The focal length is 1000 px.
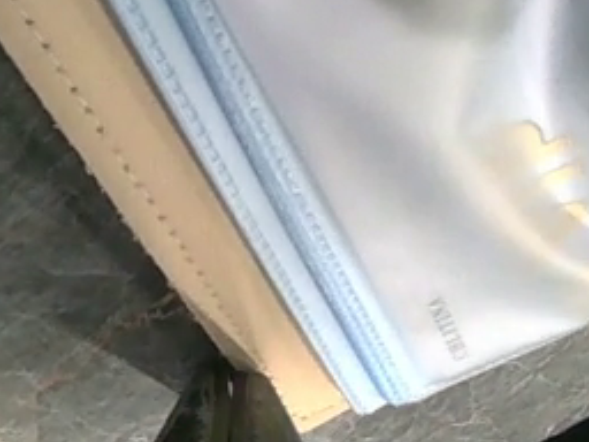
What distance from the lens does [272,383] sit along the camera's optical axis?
13.6 centimetres

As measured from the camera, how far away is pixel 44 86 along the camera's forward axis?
9.9 centimetres

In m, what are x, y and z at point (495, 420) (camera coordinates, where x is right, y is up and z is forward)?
(0.038, -0.038, 0.188)

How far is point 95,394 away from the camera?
0.143m

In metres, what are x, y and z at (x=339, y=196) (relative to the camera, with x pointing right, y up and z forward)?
(0.005, 0.003, 0.114)

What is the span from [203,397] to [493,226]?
4.3 cm

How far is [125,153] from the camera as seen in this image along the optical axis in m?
0.106

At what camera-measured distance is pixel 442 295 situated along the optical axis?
0.422 feet

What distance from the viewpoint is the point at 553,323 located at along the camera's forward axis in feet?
0.445

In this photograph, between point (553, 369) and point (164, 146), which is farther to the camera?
point (553, 369)

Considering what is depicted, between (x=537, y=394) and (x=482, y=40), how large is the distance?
100 millimetres

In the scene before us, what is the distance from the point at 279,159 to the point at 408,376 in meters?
0.044

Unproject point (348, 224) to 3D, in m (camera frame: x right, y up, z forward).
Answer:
(0.006, -0.001, 0.117)

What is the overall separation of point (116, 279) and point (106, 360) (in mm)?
16

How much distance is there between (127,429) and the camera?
15.1 cm

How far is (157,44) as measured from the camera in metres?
0.096

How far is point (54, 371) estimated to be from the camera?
136mm

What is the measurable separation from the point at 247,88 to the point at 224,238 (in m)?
0.023

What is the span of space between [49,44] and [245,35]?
19mm
